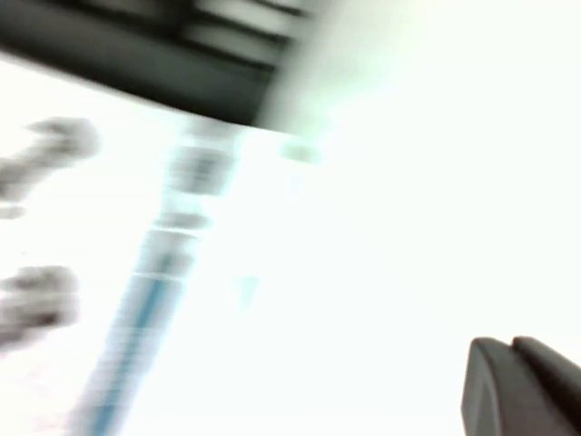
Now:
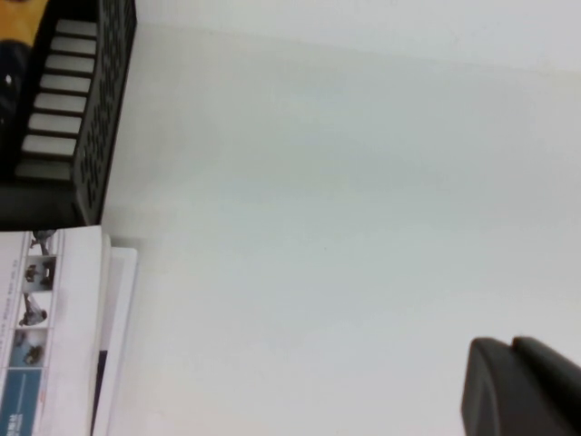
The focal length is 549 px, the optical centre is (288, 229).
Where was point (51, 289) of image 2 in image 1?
[215, 195]
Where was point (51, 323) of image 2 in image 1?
[209, 235]
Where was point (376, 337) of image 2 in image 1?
[553, 337]
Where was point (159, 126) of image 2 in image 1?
[353, 17]
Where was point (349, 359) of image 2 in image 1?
hidden
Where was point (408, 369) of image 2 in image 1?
out of view
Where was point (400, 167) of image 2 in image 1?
out of view
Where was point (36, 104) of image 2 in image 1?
out of view
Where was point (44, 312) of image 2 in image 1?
[204, 219]
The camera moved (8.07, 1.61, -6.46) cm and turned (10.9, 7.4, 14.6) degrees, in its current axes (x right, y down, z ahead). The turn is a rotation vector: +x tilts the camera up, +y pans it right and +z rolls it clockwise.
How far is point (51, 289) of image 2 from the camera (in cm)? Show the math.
Same point in image 1: (215, 195)
Lens distortion: small
With the camera's turn undone = (215, 195) rotated by (-10.9, -7.4, -14.6) degrees = (148, 329)
Shift in x = 148 − 51 = 97 px
Pixels from centre = 148 − 288 = -140 px
Depth = (focal length × move right − pixels from centre × move ahead) / shift = (549 × 8.07 − (-140) × (-6.46)) / 97 = (4430.43 − 904.4) / 97 = 3526.03 / 97 = 36.4 cm
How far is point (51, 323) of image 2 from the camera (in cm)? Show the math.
Same point in image 1: (209, 235)
Lens distortion: small
With the camera's turn undone = (209, 235) rotated by (-10.9, -7.4, -14.6) degrees = (151, 372)
Shift in x = 151 − 51 = 100 px
Pixels from centre = 151 − 288 = -137 px
Depth = (focal length × move right − pixels from centre × move ahead) / shift = (549 × 8.07 − (-137) × (-6.46)) / 100 = (4430.43 − 885.02) / 100 = 3545.41 / 100 = 35.5 cm
